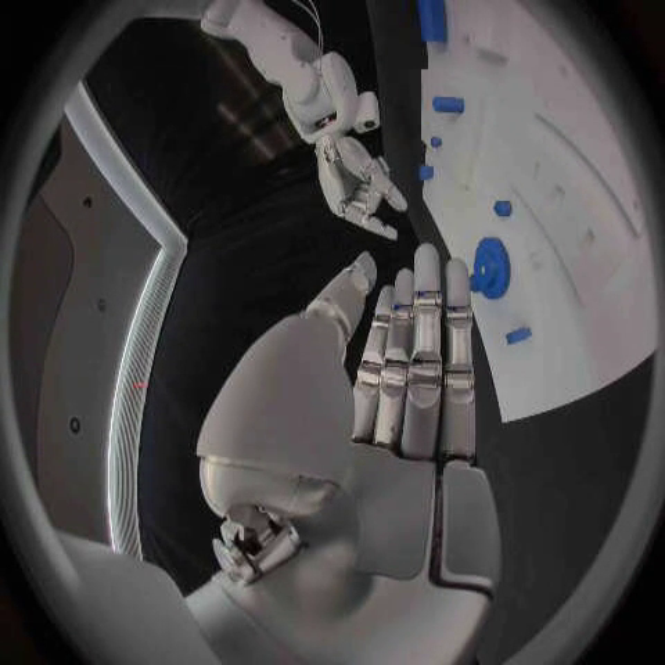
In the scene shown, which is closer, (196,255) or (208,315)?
(208,315)

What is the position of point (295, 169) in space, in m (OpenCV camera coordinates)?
(-0.268, -0.850, 1.056)

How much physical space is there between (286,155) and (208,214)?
0.74m

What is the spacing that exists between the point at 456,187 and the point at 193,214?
5.704 ft

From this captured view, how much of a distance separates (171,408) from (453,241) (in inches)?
49.27

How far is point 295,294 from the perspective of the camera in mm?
806

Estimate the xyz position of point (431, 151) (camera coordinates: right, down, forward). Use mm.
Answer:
(154, -234, 232)

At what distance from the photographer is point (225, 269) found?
1.00 metres

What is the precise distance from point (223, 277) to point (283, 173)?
0.67m

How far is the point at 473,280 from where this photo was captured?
20.0 cm

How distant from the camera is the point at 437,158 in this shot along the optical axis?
0.734 ft

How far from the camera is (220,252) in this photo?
1.08 metres

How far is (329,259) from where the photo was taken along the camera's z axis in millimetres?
830

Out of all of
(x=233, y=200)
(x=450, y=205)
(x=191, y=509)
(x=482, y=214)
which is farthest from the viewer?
(x=233, y=200)

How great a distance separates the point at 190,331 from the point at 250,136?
3.283 ft

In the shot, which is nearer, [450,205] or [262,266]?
[450,205]

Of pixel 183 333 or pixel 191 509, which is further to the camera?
pixel 183 333

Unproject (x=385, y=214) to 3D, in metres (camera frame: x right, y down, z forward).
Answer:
(0.239, -0.455, 0.834)

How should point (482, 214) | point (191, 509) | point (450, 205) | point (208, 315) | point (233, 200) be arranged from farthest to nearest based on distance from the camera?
1. point (233, 200)
2. point (208, 315)
3. point (191, 509)
4. point (450, 205)
5. point (482, 214)

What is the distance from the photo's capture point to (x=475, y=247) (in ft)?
0.64

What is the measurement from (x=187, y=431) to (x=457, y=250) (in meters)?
1.11

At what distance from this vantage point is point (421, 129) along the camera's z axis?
228mm

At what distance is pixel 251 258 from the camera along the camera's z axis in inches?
38.18
